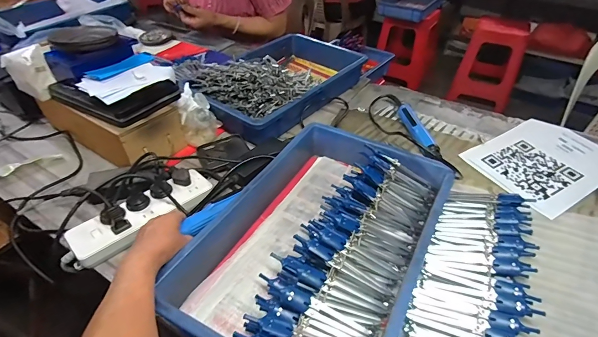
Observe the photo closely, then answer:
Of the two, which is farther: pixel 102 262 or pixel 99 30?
pixel 99 30

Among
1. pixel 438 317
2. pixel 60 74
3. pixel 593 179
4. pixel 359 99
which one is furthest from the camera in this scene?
pixel 359 99

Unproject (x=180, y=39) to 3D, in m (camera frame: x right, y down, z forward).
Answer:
(-0.446, -0.488, 1.284)

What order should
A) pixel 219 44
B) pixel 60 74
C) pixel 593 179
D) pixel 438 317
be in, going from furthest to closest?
pixel 219 44
pixel 60 74
pixel 593 179
pixel 438 317

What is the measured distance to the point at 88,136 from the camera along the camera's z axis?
2.391ft

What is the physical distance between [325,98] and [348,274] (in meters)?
0.526

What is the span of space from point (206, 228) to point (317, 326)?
0.688 ft

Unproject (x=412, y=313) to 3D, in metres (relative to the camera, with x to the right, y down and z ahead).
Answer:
(0.155, 0.197, 0.437)

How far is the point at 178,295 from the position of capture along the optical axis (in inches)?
18.05

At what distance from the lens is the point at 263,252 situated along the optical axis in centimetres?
52.7

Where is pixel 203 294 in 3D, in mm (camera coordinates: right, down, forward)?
(-136, 180, 477)

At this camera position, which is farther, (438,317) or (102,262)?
(102,262)

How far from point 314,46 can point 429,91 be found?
5.658ft

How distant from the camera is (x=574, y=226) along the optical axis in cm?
55.2

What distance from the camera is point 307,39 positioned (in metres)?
1.036

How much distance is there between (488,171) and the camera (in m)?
0.670

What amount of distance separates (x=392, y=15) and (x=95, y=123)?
6.477ft

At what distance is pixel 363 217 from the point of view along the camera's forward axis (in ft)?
1.653

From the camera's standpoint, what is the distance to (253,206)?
1.975 feet

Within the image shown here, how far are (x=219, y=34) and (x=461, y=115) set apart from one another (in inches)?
38.63

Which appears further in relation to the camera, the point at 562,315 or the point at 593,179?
the point at 593,179

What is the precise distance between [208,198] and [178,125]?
21.5 centimetres

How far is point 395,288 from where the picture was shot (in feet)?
1.507
